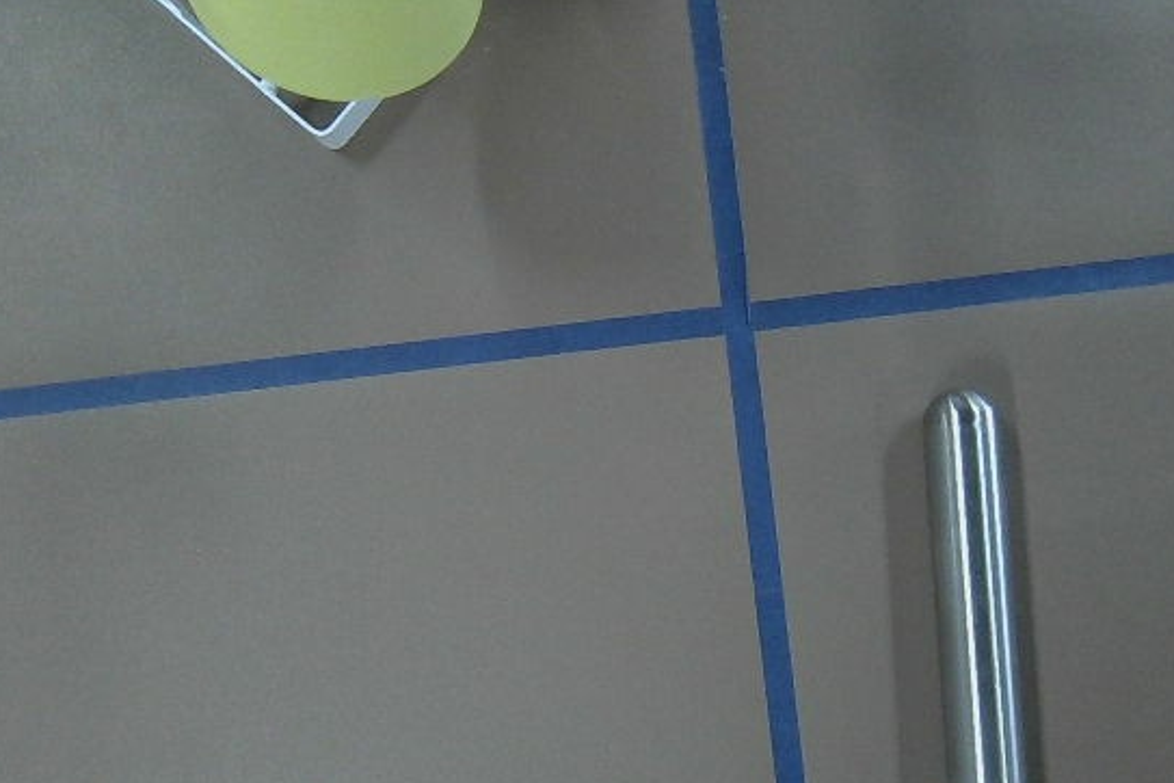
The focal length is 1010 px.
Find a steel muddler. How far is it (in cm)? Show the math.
Pixel: (978, 669)
Edge pixels: (946, 706), (1023, 702)
Apparent size = sqrt((1023 - 946)**2 + (706 - 702)**2) = 77 px
Real size ~ 2.5 cm
Depth = focal length * real size / apparent size = 1010 * 2.5 / 77 = 32.8 cm
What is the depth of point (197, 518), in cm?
34.3
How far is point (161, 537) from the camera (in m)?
0.343
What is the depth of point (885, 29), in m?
0.339
